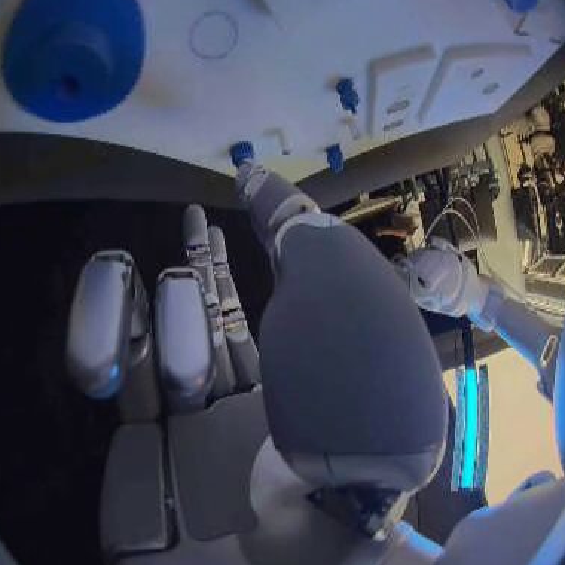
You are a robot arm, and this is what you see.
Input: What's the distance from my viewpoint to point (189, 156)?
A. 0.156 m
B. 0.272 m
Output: A. 0.156 m
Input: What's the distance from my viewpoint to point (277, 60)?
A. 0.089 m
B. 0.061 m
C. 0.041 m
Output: A. 0.089 m
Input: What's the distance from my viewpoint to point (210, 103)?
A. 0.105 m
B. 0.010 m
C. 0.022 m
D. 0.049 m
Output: A. 0.105 m
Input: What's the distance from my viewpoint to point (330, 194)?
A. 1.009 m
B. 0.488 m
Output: B. 0.488 m
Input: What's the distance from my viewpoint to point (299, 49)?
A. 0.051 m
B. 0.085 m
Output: B. 0.085 m
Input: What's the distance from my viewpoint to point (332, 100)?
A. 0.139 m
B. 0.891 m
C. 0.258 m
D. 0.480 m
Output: A. 0.139 m
